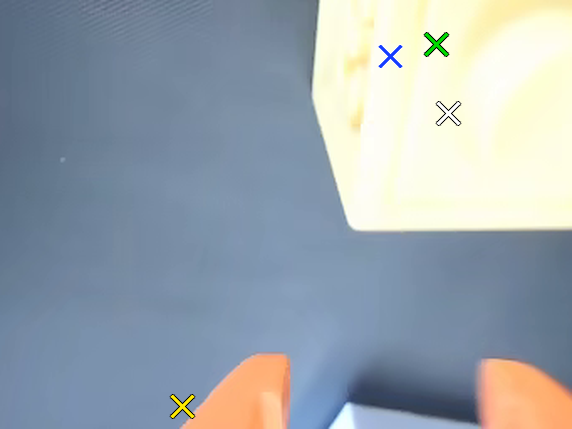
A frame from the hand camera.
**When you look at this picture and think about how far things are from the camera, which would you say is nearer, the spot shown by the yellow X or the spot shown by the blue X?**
The spot shown by the blue X.

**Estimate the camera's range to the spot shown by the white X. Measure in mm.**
102 mm.

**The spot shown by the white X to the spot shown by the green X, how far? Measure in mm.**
13 mm.

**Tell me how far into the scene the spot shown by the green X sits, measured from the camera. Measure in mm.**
95 mm.

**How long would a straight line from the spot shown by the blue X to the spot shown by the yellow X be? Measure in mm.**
200 mm.

